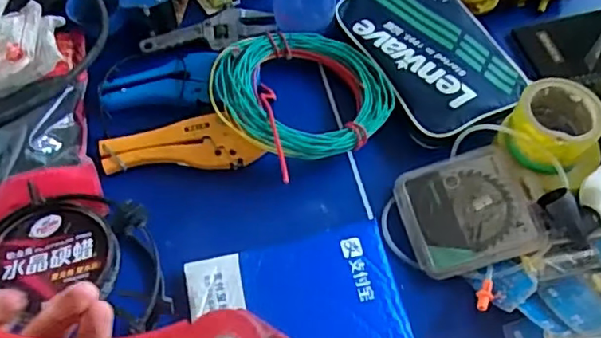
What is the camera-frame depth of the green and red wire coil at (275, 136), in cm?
76.5
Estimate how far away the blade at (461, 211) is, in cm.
70.7
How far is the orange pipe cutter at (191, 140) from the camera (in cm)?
75.3
